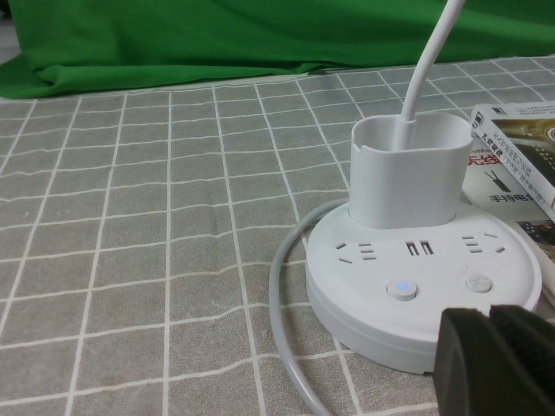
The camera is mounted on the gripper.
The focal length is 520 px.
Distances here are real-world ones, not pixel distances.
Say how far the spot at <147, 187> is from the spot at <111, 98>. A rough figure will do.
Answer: About 20cm.
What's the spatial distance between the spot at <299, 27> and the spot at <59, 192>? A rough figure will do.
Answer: About 33cm.
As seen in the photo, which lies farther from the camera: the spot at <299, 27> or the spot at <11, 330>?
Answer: The spot at <299, 27>.
